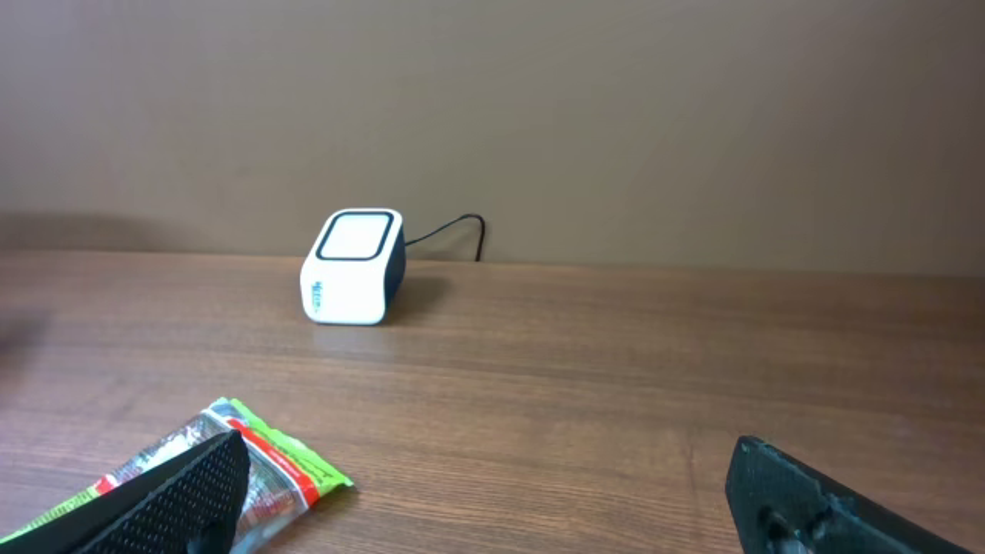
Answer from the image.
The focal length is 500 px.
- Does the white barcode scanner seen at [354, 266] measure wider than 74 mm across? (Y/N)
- Y
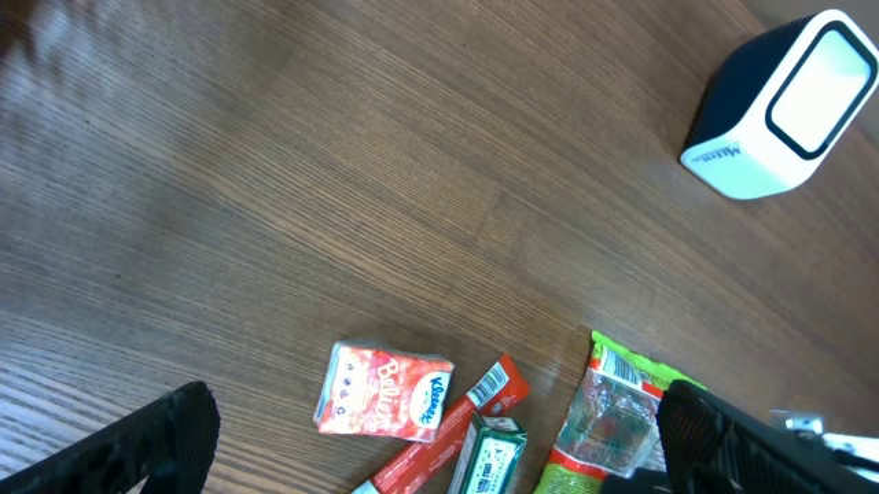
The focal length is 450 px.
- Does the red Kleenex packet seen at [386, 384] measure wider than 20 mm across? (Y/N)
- Y
